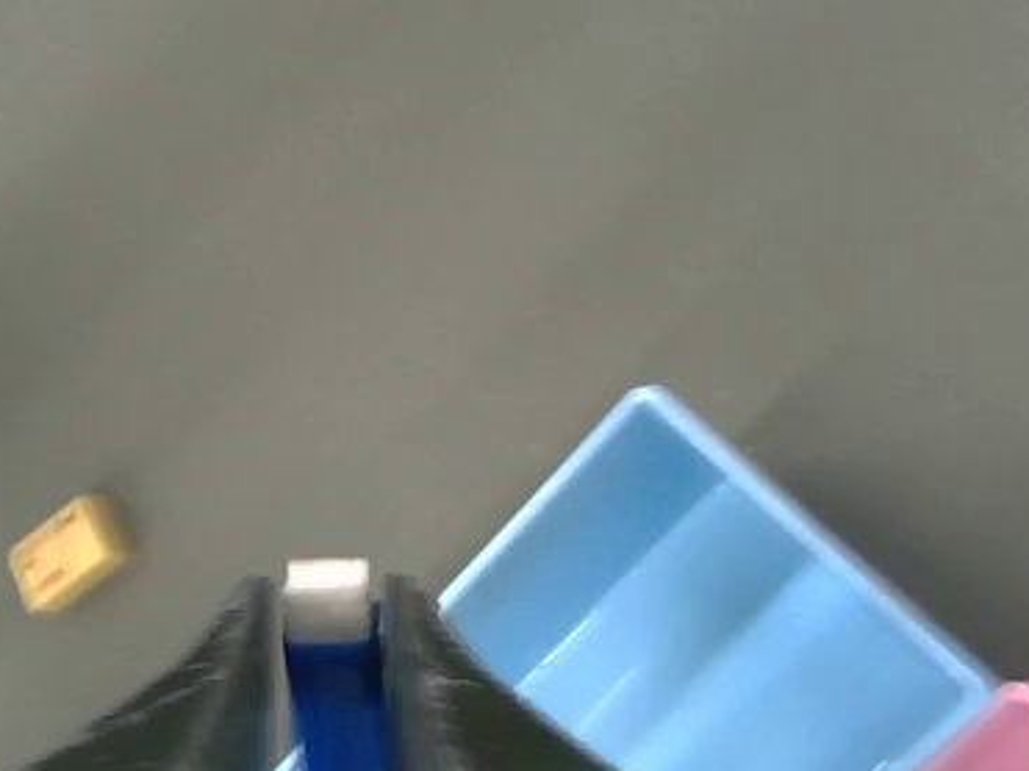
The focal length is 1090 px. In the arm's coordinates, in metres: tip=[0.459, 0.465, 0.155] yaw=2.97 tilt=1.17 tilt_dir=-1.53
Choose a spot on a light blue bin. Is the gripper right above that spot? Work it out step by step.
Light blue bin: pixel (664, 603)
Where the gripper would land: (573, 655)
Error right in the picture ≈ 0.021 m
Error up in the picture ≈ 0.011 m
Picture right, in the arm's axes = (cos(yaw), sin(yaw)) = (cos(2.97), sin(2.97)) = (-0.985, 0.171)
Picture up, in the arm's axes = (-sin(yaw), cos(yaw)) = (-0.171, -0.985)
Move = error right · picture right + error up · picture up = 0.021 · (-0.985, 0.171) + 0.011 · (-0.171, -0.985) = (-0.023, -0.007) m
New position = tip + move = (0.459, 0.465) + (-0.023, -0.007) = (0.436, 0.458) m
Length of the move = √((-0.023)² + (-0.007)²) = 0.024 m
Lined up (within 0.02 m)? 0.024 ≥ 0.02, so no
